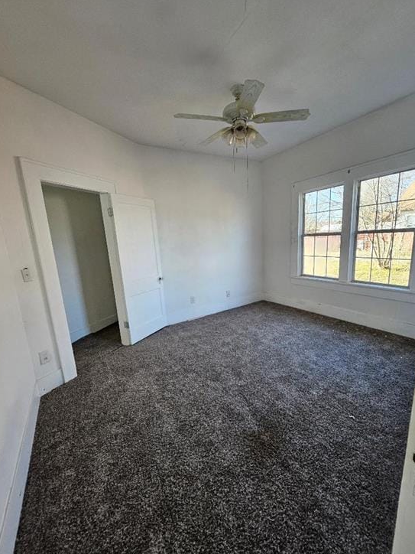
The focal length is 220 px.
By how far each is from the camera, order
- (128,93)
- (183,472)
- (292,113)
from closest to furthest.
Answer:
(183,472), (292,113), (128,93)

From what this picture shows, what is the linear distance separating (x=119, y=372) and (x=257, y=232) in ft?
11.9

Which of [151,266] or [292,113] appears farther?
[151,266]

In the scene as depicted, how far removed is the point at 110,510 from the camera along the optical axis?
4.06 ft

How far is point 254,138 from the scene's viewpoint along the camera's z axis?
2258 mm

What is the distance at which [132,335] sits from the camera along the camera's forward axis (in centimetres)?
317

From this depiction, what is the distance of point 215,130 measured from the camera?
3004mm

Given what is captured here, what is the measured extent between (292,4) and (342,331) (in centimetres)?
338

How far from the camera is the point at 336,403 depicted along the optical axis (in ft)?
6.20

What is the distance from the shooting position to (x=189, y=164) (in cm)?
380

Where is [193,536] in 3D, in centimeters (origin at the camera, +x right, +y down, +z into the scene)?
(-7, 128, 110)

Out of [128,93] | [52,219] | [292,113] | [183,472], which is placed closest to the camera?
[183,472]

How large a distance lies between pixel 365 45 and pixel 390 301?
2.78m

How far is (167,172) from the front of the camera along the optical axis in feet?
11.9

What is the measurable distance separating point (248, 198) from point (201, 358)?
10.6 feet

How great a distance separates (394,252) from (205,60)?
10.2 feet

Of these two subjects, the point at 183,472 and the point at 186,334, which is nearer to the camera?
the point at 183,472

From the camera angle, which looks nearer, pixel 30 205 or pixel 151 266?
pixel 30 205

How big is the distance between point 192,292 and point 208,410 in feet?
7.68

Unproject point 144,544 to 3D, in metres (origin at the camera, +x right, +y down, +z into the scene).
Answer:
(-0.31, 1.30, 1.09)

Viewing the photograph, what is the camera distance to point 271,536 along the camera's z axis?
3.55ft

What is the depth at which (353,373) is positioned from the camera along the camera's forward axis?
2275 millimetres

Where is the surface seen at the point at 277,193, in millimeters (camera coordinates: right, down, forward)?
(1367, -1619, 4320)
